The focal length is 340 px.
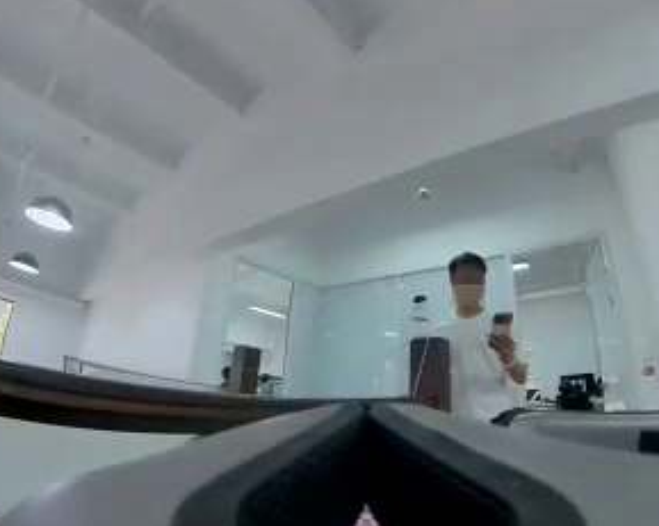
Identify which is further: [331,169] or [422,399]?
[331,169]

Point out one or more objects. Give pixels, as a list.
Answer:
- person (479, 333)

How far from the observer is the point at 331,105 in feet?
8.564

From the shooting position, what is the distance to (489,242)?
346.6cm

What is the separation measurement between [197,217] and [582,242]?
3.977m

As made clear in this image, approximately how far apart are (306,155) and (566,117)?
1.844 metres

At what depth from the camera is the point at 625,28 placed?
115.7 centimetres

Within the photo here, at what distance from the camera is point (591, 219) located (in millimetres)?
2844

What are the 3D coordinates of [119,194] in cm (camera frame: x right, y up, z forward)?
(-317.2, 99.0, 476.9)

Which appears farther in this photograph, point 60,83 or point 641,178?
point 60,83

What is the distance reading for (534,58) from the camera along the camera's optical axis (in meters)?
1.505

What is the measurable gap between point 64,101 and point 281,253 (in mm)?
3187

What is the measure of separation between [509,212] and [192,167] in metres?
3.769

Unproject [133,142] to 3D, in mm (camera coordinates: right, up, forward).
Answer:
(-2430, 1446, 3830)

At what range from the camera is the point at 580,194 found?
9.768 ft

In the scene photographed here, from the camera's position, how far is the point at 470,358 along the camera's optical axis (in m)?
1.474

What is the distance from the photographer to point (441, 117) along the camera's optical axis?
185.4cm

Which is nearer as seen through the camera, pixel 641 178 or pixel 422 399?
pixel 422 399
